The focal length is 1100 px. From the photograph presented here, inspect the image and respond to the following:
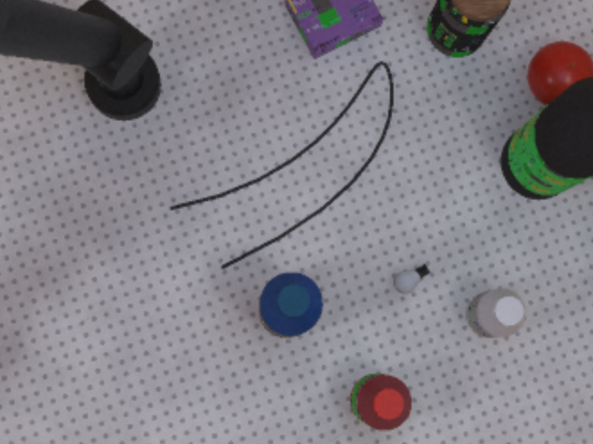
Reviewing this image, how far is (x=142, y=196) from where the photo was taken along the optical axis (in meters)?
1.249

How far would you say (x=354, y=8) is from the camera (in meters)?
1.254

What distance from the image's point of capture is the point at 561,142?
1038 mm

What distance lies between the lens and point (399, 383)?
3.766ft

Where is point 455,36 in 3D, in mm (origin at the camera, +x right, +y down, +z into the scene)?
(176, -205, 1206)

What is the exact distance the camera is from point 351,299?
49.01 inches

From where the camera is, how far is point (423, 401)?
123.5 centimetres

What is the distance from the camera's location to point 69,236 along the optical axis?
1.240 m

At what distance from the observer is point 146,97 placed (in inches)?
48.30

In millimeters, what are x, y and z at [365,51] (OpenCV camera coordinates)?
(81, -200, 1280)

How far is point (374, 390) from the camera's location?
3.724 feet
